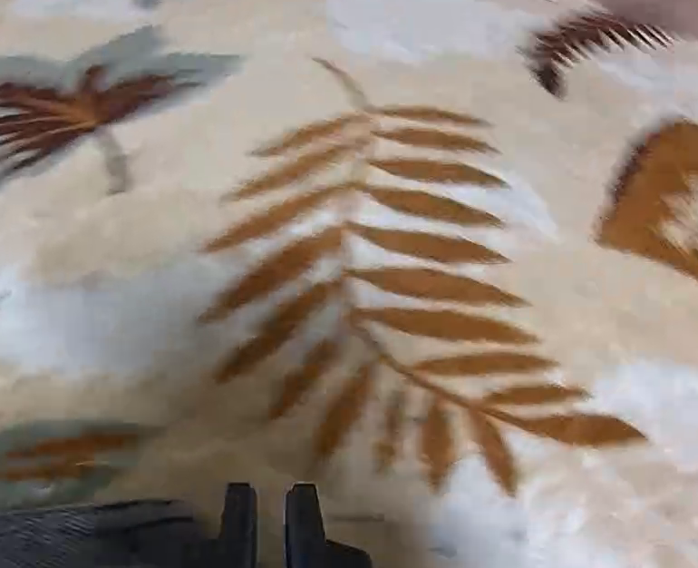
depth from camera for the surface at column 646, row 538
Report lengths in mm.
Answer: Approx. 140 millimeters
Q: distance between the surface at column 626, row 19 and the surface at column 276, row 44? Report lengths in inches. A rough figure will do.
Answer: Approx. 10 inches
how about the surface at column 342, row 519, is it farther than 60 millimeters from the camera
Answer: Yes
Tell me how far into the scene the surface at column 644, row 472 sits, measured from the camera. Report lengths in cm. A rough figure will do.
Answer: Approx. 15 centimeters
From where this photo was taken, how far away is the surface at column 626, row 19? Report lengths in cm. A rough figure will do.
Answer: Approx. 33 centimeters
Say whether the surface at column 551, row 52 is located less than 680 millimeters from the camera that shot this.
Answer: Yes
